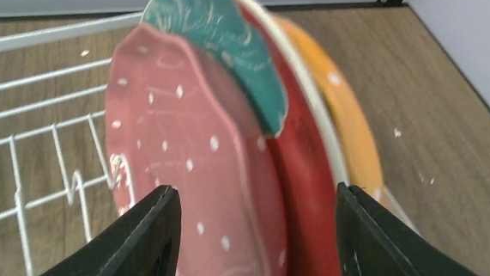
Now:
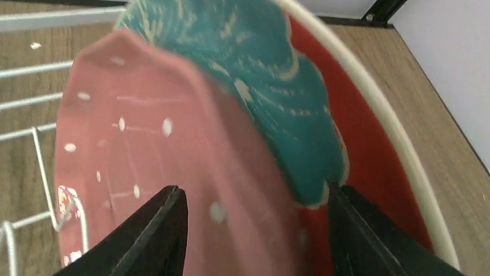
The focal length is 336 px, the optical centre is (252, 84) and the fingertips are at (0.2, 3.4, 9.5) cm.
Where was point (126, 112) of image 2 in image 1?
[152, 91]
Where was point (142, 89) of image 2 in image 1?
[161, 70]
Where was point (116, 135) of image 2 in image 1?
[147, 106]
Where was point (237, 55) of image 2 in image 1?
[219, 33]
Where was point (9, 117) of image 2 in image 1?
[70, 109]
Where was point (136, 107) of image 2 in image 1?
[158, 85]
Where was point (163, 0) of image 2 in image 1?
[167, 1]
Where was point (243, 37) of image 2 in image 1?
[219, 19]
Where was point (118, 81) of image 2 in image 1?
[144, 66]
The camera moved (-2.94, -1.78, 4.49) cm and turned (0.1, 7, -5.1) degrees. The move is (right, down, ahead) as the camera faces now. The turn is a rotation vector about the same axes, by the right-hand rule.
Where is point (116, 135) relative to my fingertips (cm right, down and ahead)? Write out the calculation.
In image 1: (147, 106)
Lens distortion: small
With the camera's turn undone = (147, 106) rotated by (-0.1, -7, 5.1) degrees = (98, 96)
Parallax in y = 96 − 135 = -39 px
Pixels from centre = 96 − 84 = 12 px
Depth = (focal length × move down − pixels from centre × move ahead) ÷ parallax = (336 × (-1.78) − 12 × 4.49) ÷ (-39) = (-598.08 − 53.88) ÷ (-39) = -651.96 ÷ (-39) = 16.7 cm
Right of the camera = (x − centre x) × depth ÷ focal length = (116 − 252) × 16.7 ÷ 336 = -6.8 cm
Down from the camera = (y − centre y) × depth ÷ focal length = (135 − 84) × 16.7 ÷ 336 = 2.5 cm
From the fingertips = (right, down, depth) − fingertips = (-6.8, 2.5, 16.7) − (0.2, 3.4, 9.5) = (-7.0, -0.9, 7.2) cm
If I closed now, would that point be between the fingertips? no
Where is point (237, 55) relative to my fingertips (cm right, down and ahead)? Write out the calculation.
In image 1: (219, 33)
Lens distortion: small
With the camera's turn undone = (219, 33) rotated by (-0.1, -7, 5.1) degrees = (182, 28)
Parallax in x = 182 − 237 = -55 px
Pixels from centre = 182 − 252 = -70 px
Depth = (focal length × move right − pixels from centre × move ahead) ÷ parallax = (336 × (-2.94) − (-70) × 4.49) ÷ (-55) = (-987.84 − (-314.3)) ÷ (-55) = -673.54 ÷ (-55) = 12.2 cm
Right of the camera = (x − centre x) × depth ÷ focal length = (237 − 252) × 12.2 ÷ 336 = -0.5 cm
Down from the camera = (y − centre y) × depth ÷ focal length = (55 − 84) × 12.2 ÷ 336 = -1.1 cm
From the fingertips = (right, down, depth) − fingertips = (-0.5, -1.1, 12.2) − (0.2, 3.4, 9.5) = (-0.7, -4.5, 2.7) cm
If I closed now, would that point be between the fingertips? no
